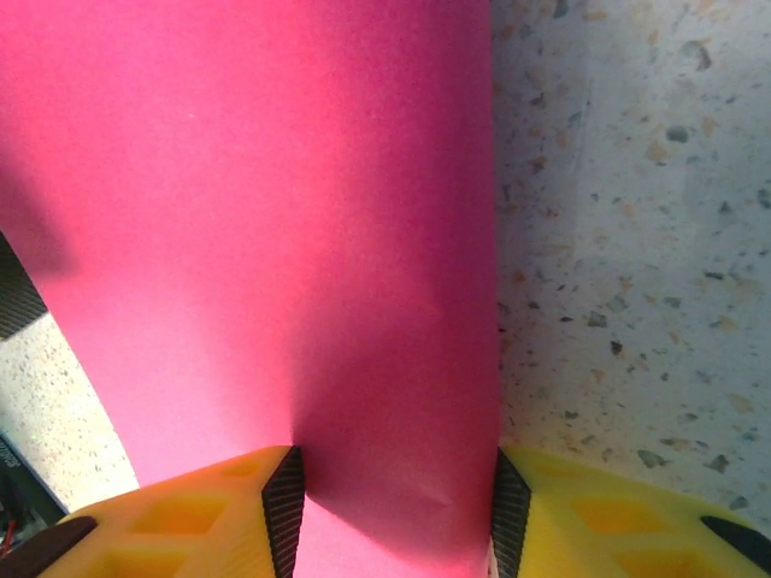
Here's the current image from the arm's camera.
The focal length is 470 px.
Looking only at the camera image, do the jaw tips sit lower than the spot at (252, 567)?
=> no
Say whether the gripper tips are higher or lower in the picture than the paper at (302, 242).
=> lower
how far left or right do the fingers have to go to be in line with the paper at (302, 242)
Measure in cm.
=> 1.4 left
